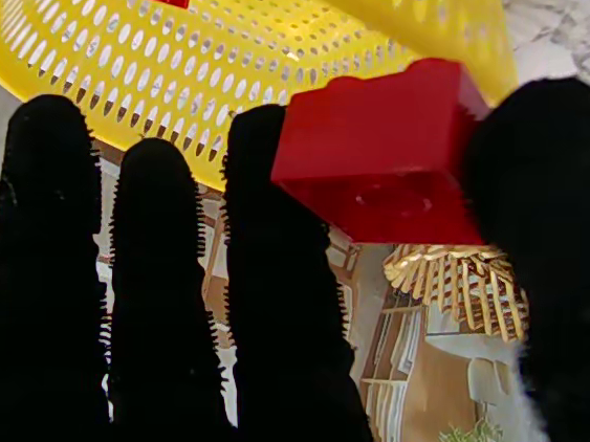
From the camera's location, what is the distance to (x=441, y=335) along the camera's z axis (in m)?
1.12

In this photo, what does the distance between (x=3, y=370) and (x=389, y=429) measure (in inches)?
38.63

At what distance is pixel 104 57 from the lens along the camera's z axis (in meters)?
0.24

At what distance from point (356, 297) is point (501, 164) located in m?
0.91

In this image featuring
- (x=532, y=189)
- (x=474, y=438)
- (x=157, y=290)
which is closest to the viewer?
(x=532, y=189)

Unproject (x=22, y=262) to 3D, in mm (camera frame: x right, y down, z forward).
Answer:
(-45, 7, 89)

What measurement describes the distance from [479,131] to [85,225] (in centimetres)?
6.4

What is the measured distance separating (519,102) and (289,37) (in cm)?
18.2

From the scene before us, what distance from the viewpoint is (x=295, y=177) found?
0.10m

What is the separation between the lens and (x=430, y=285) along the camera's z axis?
1.290 ft

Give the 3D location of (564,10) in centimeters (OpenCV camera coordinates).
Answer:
(8.9, -7.2, 21.3)

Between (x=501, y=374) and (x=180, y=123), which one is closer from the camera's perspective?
(x=180, y=123)

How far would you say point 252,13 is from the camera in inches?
9.36

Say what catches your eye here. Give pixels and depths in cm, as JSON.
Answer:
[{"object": "red block", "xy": [378, 148], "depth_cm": 8.9}]

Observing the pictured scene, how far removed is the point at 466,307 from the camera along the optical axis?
420 mm

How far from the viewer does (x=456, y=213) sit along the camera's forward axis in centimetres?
9.4

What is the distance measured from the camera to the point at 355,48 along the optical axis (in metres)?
0.24

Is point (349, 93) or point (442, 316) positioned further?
point (442, 316)
